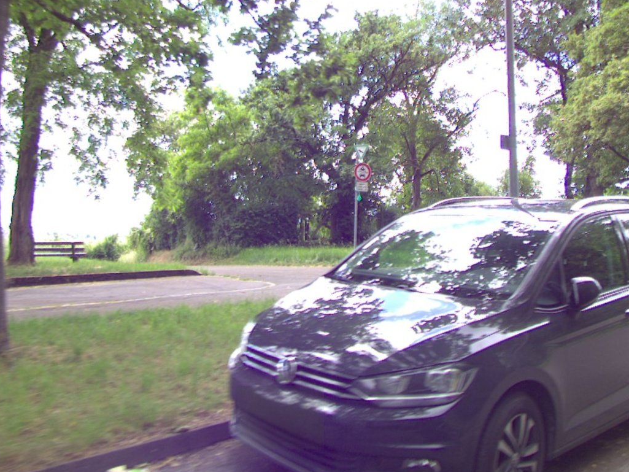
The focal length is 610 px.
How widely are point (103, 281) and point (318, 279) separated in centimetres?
1196

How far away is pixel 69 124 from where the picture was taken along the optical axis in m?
15.7

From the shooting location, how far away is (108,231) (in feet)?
206

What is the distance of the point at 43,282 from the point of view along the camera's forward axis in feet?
50.5

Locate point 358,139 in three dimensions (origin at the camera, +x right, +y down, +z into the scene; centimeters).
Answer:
(190, -416, 2706)

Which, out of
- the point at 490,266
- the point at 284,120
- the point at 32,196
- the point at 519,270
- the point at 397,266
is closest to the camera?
the point at 519,270

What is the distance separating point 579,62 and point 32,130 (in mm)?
16477

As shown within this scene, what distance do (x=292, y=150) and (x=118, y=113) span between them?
615 inches

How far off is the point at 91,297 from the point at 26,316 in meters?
2.37

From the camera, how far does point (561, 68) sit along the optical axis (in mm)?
33029

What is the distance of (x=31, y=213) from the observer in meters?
16.9

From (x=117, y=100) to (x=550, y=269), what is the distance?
14.9 m

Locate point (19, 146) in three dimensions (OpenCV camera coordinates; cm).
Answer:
(-818, -238, 1638)

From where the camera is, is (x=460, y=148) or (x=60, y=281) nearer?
(x=60, y=281)

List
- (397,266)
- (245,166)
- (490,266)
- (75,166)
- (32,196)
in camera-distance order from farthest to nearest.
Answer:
(245,166)
(32,196)
(75,166)
(490,266)
(397,266)

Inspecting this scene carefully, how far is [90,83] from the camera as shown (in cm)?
1586

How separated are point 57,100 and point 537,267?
15.0 m

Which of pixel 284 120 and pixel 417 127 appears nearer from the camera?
pixel 284 120

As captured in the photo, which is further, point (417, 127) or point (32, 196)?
point (417, 127)

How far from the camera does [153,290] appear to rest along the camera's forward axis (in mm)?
12014

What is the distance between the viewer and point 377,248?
15.3 feet

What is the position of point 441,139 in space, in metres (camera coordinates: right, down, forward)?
(6.94, -5.12, 33.76)

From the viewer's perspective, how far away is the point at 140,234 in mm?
42848
